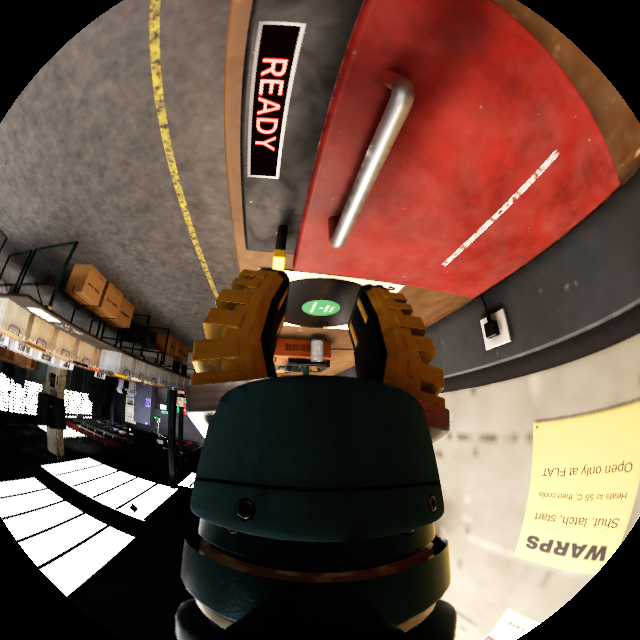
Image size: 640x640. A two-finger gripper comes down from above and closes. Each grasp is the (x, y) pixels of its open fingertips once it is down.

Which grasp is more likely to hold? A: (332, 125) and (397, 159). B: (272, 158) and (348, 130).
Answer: A

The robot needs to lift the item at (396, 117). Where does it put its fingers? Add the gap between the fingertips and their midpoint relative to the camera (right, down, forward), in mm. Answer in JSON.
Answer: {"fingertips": [[324, 152], [396, 162]], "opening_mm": 52, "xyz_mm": [29, -114, 128]}

